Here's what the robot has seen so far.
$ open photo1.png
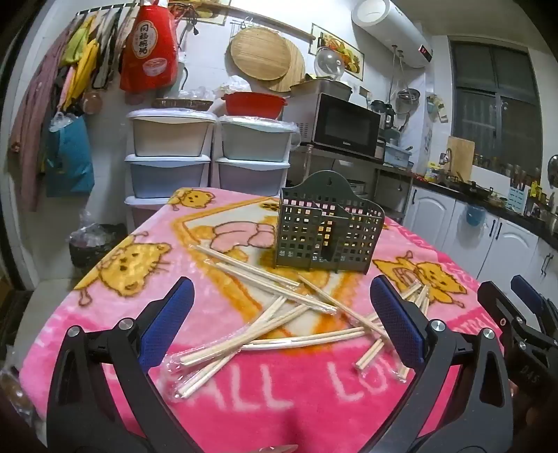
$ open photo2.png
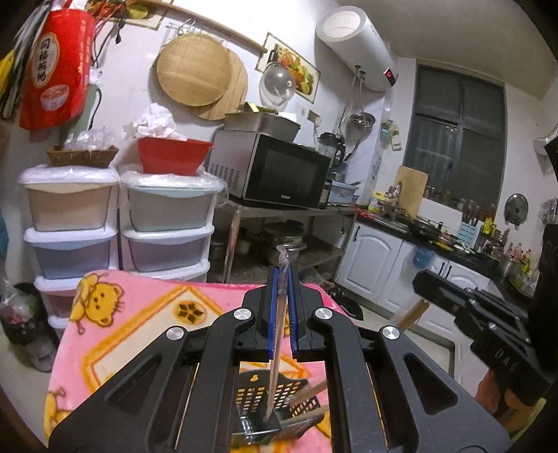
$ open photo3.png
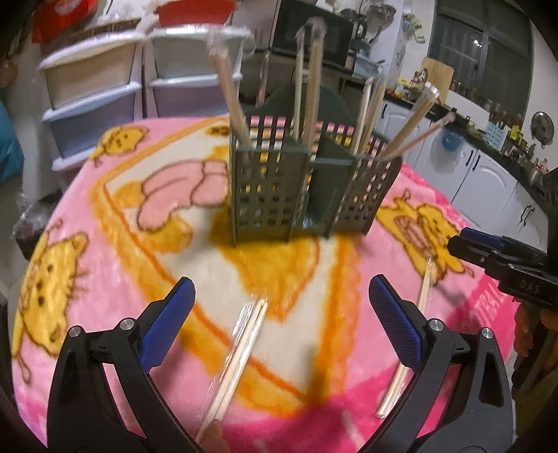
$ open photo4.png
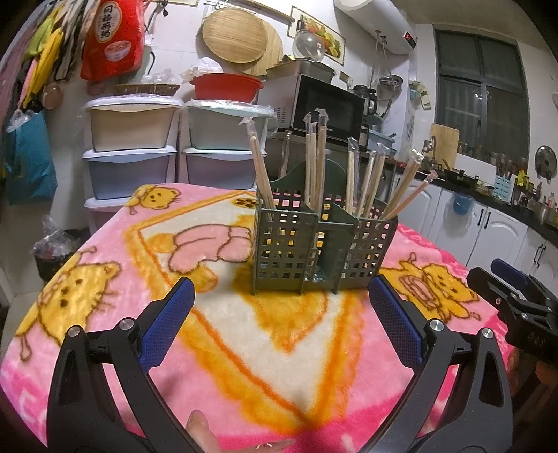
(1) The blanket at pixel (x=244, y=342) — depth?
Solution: 18.1 centimeters
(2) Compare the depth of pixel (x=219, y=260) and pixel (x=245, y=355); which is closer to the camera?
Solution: pixel (x=245, y=355)
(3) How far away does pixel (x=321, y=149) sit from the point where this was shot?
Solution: 20.9 centimeters
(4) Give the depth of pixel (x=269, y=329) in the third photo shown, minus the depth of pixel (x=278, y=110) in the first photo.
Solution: -72.3 centimeters
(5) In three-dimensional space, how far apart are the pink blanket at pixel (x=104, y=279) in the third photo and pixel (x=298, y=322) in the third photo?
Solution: 19.3 centimeters
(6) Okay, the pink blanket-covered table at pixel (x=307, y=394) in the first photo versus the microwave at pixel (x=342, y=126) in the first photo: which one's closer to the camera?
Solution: the pink blanket-covered table
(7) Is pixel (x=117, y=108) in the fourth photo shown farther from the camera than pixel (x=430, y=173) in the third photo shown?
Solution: no
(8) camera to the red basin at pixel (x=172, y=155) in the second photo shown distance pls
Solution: 59.4 centimeters
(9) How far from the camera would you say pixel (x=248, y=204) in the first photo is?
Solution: 68.5 centimeters
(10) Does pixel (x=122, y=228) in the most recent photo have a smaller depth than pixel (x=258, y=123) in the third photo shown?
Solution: no
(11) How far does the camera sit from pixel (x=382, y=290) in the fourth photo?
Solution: 9.6 centimeters
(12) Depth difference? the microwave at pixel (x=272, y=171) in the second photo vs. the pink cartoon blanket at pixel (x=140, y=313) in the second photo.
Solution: 41.3 centimeters
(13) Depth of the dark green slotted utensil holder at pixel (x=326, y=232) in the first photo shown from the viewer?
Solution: 34.6 centimeters
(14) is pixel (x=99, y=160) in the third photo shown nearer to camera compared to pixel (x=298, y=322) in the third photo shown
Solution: no
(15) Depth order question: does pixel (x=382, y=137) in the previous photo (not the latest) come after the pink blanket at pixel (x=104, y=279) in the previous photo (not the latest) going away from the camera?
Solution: yes
